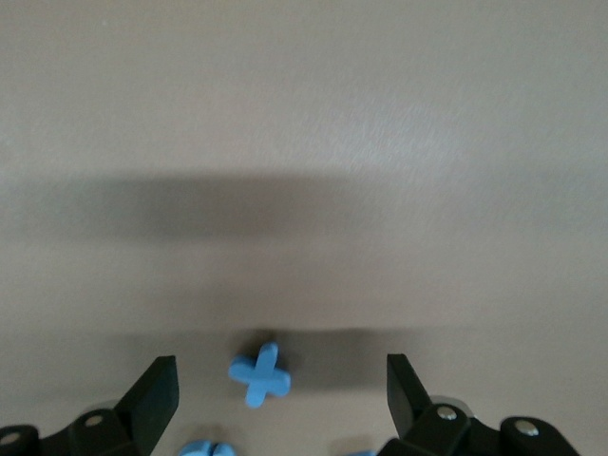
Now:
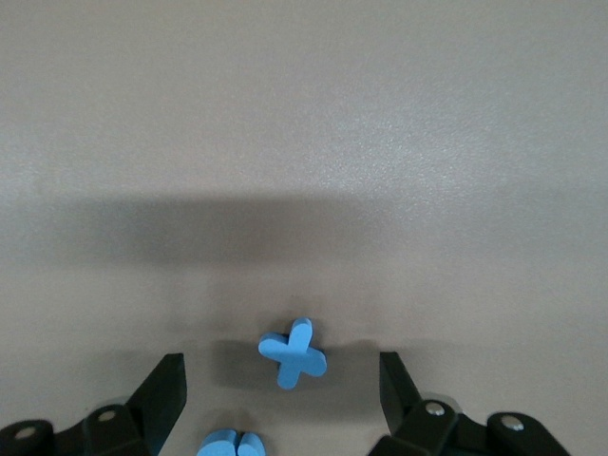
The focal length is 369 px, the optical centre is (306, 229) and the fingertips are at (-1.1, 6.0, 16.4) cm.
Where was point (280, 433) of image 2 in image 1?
[251, 443]
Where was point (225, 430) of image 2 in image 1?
[200, 442]
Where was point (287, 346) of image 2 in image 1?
[254, 370]
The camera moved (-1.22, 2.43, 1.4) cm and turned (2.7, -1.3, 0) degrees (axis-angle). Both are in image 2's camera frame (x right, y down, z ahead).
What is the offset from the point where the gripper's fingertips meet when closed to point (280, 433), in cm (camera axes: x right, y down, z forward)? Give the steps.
Same point in image 1: (251, 443)
Lens distortion: small
Without the rotation = (251, 443) rotated by (-2.7, 1.3, 0) degrees = (258, 466)
Parallax in y = 466 − 433 = 33 px
Pixels from centre = 466 − 229 = 237 px
Depth = (focal length × move down − pixels from centre × move ahead) ÷ parallax = (369 × 2.43 − 237 × 1.4) ÷ 33 = (896.67 − 331.8) ÷ 33 = 564.87 ÷ 33 = 17.1 cm
Right of the camera = (x − centre x) × depth ÷ focal length = (280 − 306) × 17.1 ÷ 369 = -1.2 cm
Down from the camera = (y − centre y) × depth ÷ focal length = (433 − 229) × 17.1 ÷ 369 = 9.5 cm
Offset = (right, down, depth) − fingertips = (-1.2, 9.5, 17.1) − (-1.1, 6.0, 16.4) = (-0.1, 3.5, 0.7) cm
If I closed now, would that point be between the fingertips? no
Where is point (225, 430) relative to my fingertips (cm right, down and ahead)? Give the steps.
Same point in image 1: (200, 442)
Lens distortion: small
Without the rotation = (200, 442) rotated by (-2.7, 1.3, 0) degrees = (206, 464)
Parallax in y = 464 − 430 = 34 px
Pixels from centre = 464 − 229 = 235 px
Depth = (focal length × move down − pixels from centre × move ahead) ÷ parallax = (369 × 2.43 − 235 × 1.4) ÷ 34 = (896.67 − 329) ÷ 34 = 567.67 ÷ 34 = 16.7 cm
Right of the camera = (x − centre x) × depth ÷ focal length = (225 − 306) × 16.7 ÷ 369 = -3.7 cm
Down from the camera = (y − centre y) × depth ÷ focal length = (430 − 229) × 16.7 ÷ 369 = 9.1 cm
Offset = (right, down, depth) − fingertips = (-3.7, 9.1, 16.7) − (-1.1, 6.0, 16.4) = (-2.6, 3.1, 0.3) cm
If I closed now, would that point be between the fingertips? no
